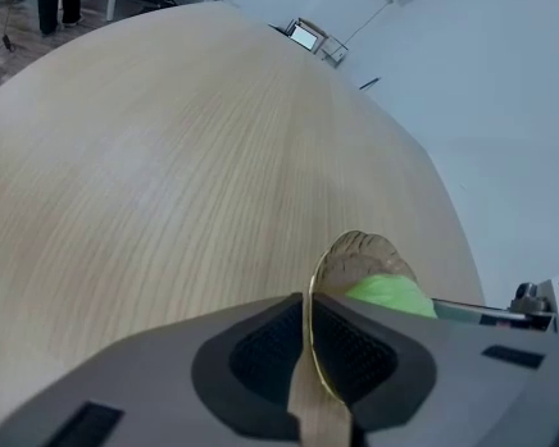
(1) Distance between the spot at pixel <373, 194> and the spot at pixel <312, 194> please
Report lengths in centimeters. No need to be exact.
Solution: Approximately 13 centimeters.
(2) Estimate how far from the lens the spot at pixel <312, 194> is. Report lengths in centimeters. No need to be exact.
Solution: Approximately 21 centimeters.
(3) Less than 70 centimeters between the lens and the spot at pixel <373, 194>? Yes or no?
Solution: Yes.
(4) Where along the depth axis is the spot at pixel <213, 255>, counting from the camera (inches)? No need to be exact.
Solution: Approximately 5 inches.
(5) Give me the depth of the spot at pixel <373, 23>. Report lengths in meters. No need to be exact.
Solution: Approximately 1.27 meters.
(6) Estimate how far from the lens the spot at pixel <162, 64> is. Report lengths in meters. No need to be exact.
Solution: Approximately 0.17 meters.
